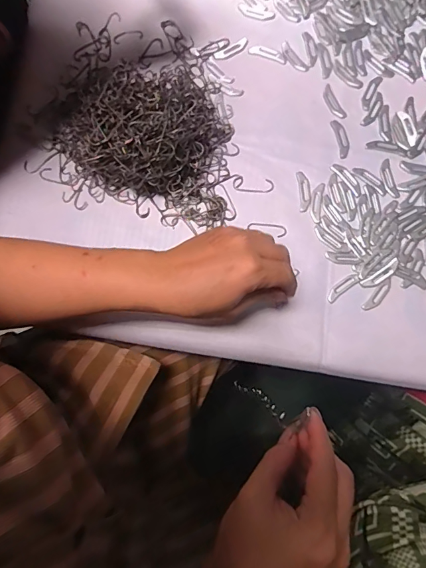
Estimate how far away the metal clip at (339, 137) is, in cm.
44.7
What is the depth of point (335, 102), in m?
0.453
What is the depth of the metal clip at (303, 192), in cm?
43.7
